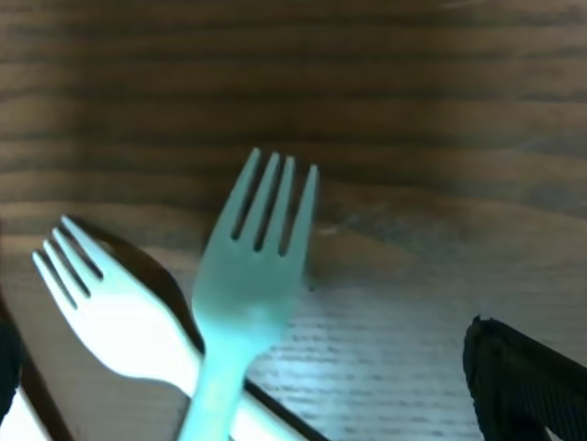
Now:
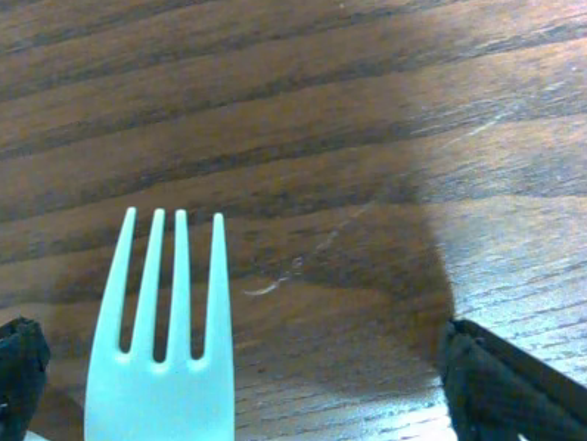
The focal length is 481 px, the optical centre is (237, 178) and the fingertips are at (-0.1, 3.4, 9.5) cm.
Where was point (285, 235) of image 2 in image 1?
[351, 196]
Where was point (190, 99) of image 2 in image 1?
[306, 88]
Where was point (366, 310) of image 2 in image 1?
[396, 262]
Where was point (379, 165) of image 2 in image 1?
[430, 163]
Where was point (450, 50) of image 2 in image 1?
[499, 93]
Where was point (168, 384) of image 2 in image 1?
[260, 266]
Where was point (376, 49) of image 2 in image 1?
[447, 81]
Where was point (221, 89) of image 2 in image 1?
[329, 85]
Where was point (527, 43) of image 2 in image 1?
[556, 99]
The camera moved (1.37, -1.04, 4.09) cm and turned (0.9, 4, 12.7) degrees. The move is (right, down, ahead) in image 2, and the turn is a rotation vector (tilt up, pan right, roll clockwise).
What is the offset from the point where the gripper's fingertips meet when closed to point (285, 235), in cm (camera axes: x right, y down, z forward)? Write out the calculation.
In image 1: (351, 196)
Lens distortion: small
Corrected for the turn = (351, 196) rotated by (-0.9, -4, -12.7) degrees = (318, 182)
Shift in y = 182 - 235 = -53 px
Pixels from centre = 182 - 178 = 4 px
Depth = (focal length * move down - pixels from centre * move ahead) / shift = (481 * (-1.04) - 4 * 4.09) / (-53) = (-500.24 - 16.36) / (-53) = -516.6 / (-53) = 9.7 cm
Right of the camera = (x - centre x) * depth / focal length = (285 - 237) * 9.7 / 481 = 1.0 cm
Down from the camera = (y - centre y) * depth / focal length = (235 - 178) * 9.7 / 481 = 1.1 cm
From the fingertips = (right, down, depth) - fingertips = (1.0, 1.1, 9.7) - (-0.1, 3.4, 9.5) = (1.1, -2.3, 0.2) cm
Between the fingers? no
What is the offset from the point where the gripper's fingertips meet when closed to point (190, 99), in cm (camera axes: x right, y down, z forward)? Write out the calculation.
In image 1: (306, 88)
Lens distortion: small
Corrected for the turn = (306, 88) rotated by (-0.9, -4, -12.7) degrees = (252, 87)
Shift in x = 252 - 190 = 62 px
Pixels from centre = 252 - 237 = 15 px
Depth = (focal length * move right - pixels from centre * move ahead) / shift = (481 * 1.37 - 15 * 4.09) / 62 = (658.97 - 61.35) / 62 = 597.62 / 62 = 9.6 cm
Right of the camera = (x - centre x) * depth / focal length = (190 - 237) * 9.6 / 481 = -0.9 cm
Down from the camera = (y - centre y) * depth / focal length = (99 - 178) * 9.6 / 481 = -1.6 cm
From the fingertips = (right, down, depth) - fingertips = (-0.9, -1.6, 9.6) - (-0.1, 3.4, 9.5) = (-0.8, -5.0, 0.1) cm
Between the fingers? no
